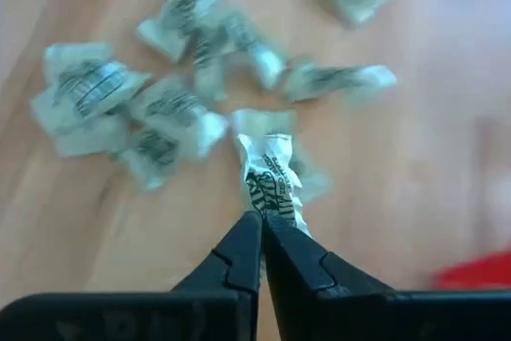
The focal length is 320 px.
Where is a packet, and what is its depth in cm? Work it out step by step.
Pixel: (314, 81)
Endpoints: (285, 82), (395, 77)
Span in pixels = √((395 - 285)² + (82 - 77)²) = 110 px
True span ≈ 5.3 cm
Distance = focal length · true span / span in pixels = 320 · 5.3 / 110 = 15.4 cm
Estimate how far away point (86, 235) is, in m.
0.137
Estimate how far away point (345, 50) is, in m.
0.187
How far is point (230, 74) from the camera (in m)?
0.171
